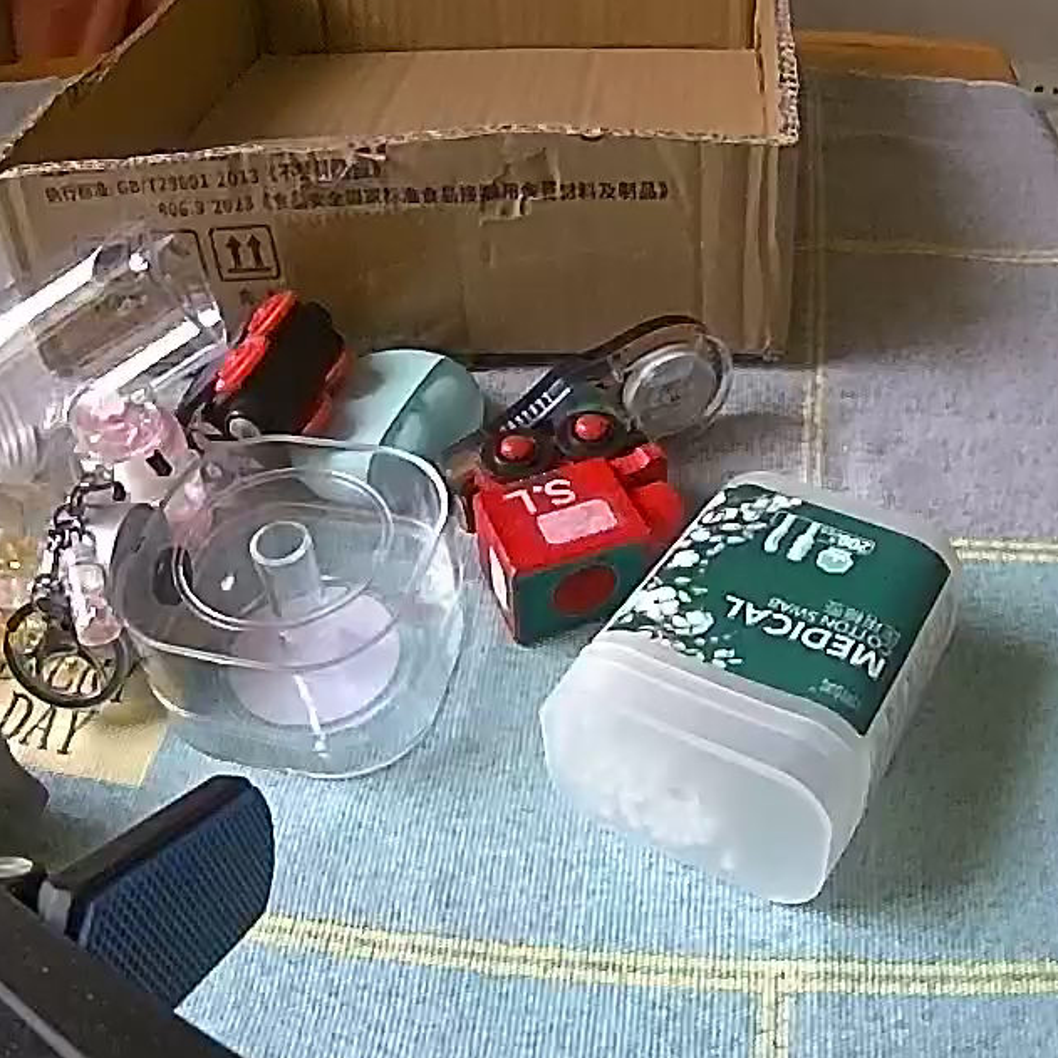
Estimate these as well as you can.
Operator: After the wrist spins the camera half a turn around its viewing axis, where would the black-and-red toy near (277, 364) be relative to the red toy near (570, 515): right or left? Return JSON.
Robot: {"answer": "right"}
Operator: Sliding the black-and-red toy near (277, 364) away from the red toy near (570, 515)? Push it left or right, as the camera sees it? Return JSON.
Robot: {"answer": "left"}
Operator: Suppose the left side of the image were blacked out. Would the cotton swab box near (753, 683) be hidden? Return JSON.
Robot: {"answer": "no"}
